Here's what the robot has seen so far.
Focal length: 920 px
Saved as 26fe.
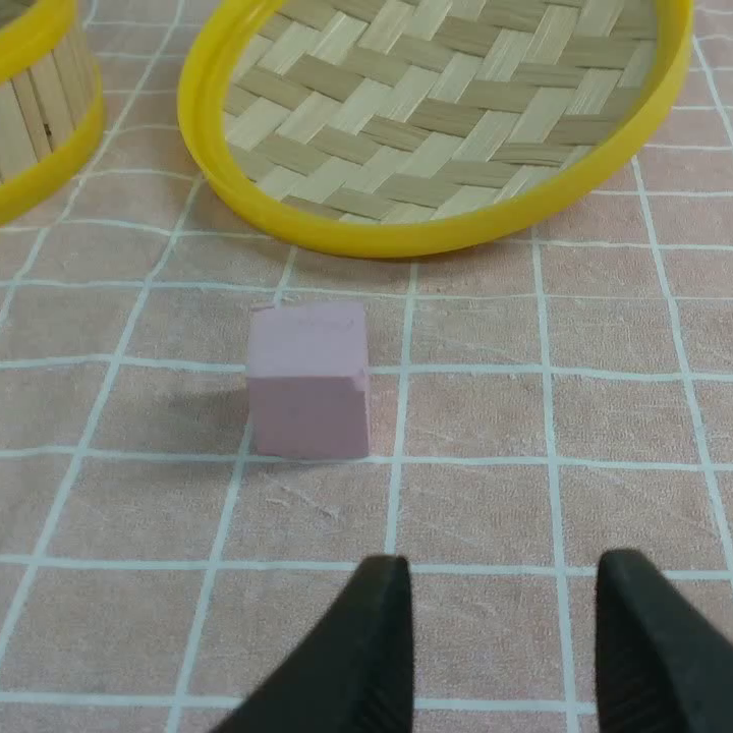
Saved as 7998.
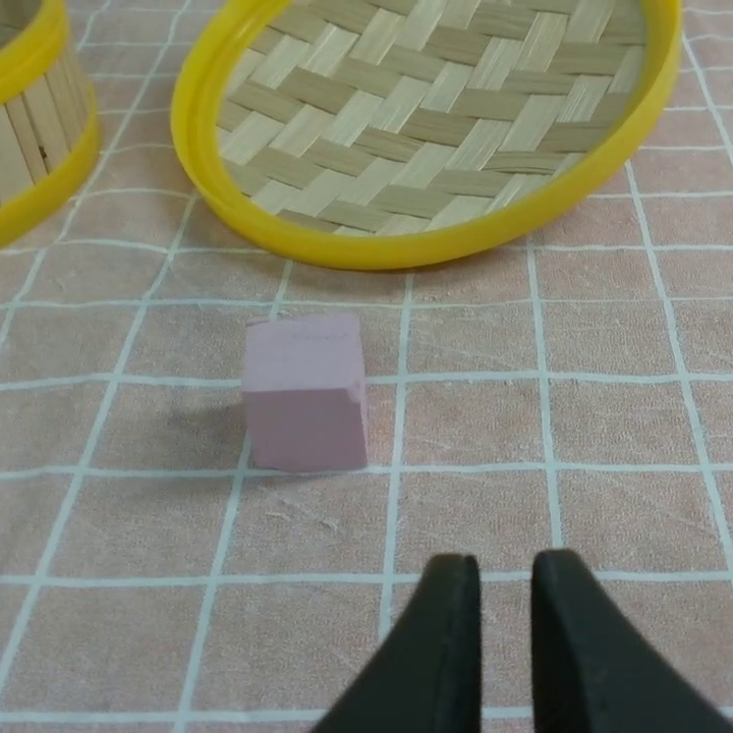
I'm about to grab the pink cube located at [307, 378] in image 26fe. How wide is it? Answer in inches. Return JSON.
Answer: {"value_in": 1.3}
